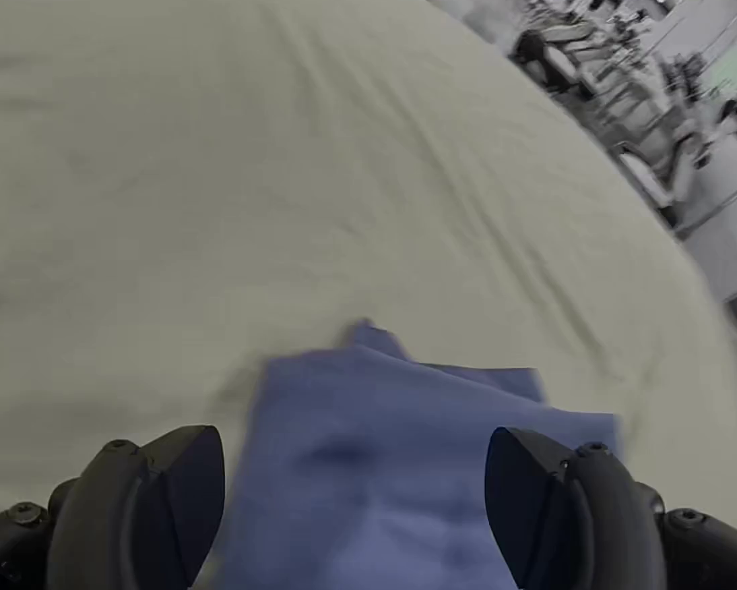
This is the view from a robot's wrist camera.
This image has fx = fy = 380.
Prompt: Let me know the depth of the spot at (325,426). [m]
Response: 0.165 m.

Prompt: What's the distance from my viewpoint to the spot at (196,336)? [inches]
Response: 6.4 in.

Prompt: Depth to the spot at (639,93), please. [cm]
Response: 298.0 cm.

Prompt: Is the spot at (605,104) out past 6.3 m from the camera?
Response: No.

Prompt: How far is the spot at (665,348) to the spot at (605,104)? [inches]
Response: 188.9 in.

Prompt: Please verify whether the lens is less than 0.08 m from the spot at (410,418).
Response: No.

